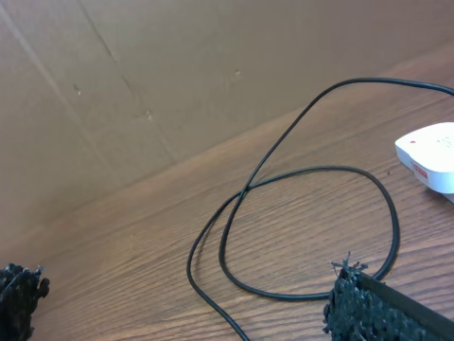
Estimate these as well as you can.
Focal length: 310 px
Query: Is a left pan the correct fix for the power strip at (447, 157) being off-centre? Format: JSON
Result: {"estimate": "no"}
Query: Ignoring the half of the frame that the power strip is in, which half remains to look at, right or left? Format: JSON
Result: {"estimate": "left"}
